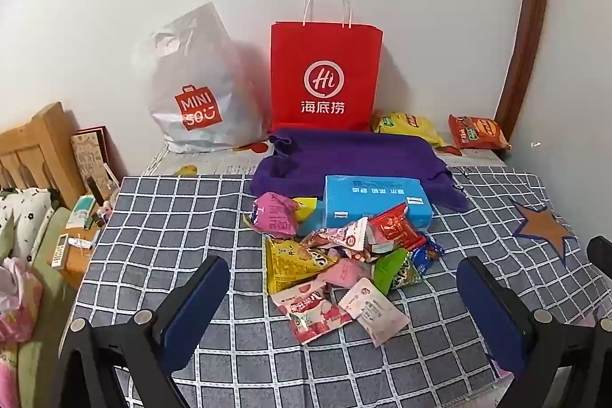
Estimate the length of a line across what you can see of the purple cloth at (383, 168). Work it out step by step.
Actual size ~ 36.2 cm
Edges: (262, 160), (451, 174)
Apparent size = sqrt((451 - 262)**2 + (174 - 160)**2) = 190 px
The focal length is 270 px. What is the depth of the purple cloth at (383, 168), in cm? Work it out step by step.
Depth = focal length * actual size / apparent size = 270 * 36.2 / 190 = 51.4 cm
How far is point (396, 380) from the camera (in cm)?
23.0
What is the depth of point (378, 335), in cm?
26.7
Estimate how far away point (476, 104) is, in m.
0.76
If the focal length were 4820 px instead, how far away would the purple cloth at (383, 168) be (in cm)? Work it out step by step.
Depth = focal length * actual size / apparent size = 4820 * 36.2 / 190 = 918.3 cm
